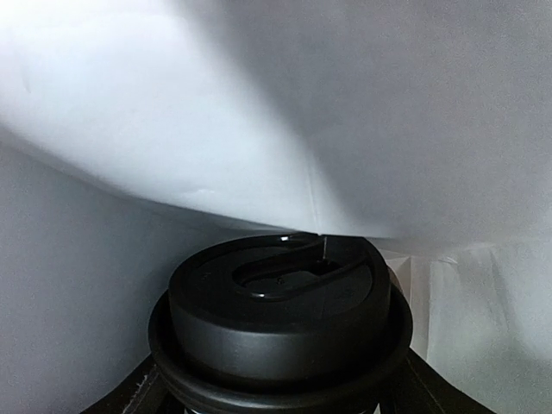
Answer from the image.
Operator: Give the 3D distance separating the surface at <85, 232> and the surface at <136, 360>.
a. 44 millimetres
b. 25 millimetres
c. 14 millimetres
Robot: a
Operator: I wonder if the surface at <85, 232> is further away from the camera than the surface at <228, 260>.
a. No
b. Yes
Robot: a
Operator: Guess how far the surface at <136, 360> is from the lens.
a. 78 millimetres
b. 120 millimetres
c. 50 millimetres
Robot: a
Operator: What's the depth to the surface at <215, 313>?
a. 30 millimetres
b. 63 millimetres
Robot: b
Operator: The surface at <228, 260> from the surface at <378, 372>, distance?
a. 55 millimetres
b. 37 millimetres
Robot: a
